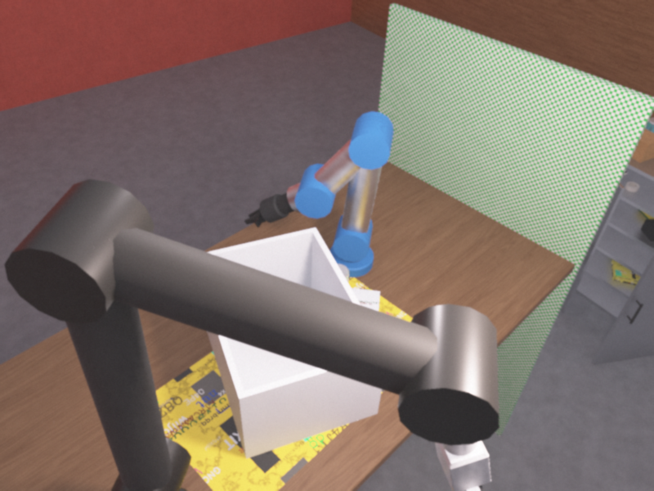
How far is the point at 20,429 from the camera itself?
1.204m

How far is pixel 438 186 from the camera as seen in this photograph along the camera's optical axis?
1893 mm

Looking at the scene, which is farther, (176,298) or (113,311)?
(113,311)

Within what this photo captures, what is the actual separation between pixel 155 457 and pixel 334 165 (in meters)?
0.780

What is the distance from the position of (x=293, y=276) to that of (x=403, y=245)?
396mm

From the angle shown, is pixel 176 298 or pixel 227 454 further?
pixel 227 454

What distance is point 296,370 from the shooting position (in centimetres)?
133.7

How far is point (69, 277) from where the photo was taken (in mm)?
531

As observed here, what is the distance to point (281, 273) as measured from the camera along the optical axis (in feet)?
4.689

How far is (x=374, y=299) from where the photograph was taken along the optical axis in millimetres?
1482

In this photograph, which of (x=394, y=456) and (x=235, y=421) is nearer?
(x=235, y=421)

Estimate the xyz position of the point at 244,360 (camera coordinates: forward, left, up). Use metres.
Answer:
(1.352, 0.197, -0.273)

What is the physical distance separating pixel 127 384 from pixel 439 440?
0.376 metres

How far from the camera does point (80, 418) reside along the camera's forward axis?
1.227m

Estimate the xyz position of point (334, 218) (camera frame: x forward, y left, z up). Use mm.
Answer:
(1766, -24, 85)

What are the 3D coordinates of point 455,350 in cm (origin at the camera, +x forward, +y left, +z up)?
(57.8, -13.1, -10.7)

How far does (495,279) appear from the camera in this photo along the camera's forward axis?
1.592 metres

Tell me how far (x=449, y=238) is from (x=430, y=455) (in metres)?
0.968

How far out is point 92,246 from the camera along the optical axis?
536mm

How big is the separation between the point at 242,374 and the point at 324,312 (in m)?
0.808

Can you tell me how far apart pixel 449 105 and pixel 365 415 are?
96.0 centimetres

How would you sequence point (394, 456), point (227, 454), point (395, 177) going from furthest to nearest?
point (394, 456), point (395, 177), point (227, 454)

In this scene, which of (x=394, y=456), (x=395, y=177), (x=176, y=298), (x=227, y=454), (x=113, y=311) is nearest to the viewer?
(x=176, y=298)
